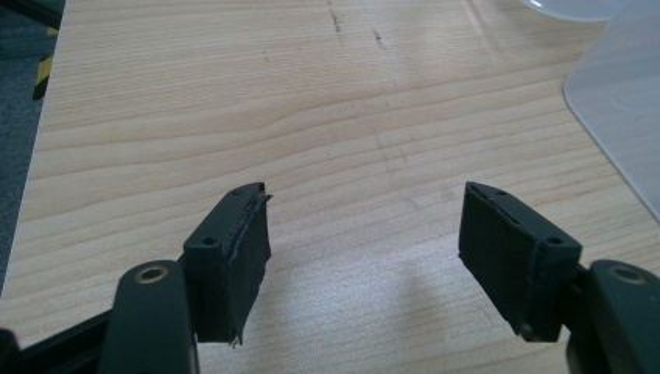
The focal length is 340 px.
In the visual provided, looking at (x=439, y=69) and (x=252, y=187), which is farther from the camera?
(x=439, y=69)

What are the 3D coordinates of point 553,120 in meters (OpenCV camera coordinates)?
(0.107, -0.031, 0.159)

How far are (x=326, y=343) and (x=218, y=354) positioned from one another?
3.4 centimetres

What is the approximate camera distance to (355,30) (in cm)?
18.7

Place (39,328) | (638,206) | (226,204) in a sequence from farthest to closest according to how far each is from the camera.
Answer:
(638,206) → (39,328) → (226,204)

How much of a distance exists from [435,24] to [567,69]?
7.4cm

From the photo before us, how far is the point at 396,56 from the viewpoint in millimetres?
178

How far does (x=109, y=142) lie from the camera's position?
14.4cm

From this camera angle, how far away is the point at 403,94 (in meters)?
0.164

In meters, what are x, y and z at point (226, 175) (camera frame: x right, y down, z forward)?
(-0.042, -0.005, 0.139)

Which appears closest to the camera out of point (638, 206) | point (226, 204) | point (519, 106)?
point (226, 204)

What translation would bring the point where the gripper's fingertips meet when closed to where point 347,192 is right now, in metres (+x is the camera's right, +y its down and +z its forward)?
(-0.003, -0.004, 0.024)

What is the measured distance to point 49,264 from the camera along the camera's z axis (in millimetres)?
118

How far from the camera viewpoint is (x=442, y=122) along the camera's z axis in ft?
0.512

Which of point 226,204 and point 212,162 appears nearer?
point 226,204

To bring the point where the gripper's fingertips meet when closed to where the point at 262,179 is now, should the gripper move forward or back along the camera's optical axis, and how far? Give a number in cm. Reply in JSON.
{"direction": "forward", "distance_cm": 2.6}

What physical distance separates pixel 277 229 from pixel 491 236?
2.94 inches

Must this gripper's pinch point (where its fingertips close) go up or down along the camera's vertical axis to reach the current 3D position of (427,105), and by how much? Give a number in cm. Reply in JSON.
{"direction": "up", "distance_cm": 4.6}

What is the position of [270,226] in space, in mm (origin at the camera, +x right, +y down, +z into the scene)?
(-22, 15, 128)

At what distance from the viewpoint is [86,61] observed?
0.550 feet

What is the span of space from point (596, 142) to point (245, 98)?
16.4 centimetres

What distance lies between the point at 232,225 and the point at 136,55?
14.5 cm

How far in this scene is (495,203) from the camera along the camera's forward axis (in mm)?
81

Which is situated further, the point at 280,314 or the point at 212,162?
the point at 212,162

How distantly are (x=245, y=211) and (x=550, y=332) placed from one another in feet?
0.239

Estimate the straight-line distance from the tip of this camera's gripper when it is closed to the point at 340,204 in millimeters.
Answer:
22

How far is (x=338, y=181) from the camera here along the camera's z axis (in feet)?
0.455
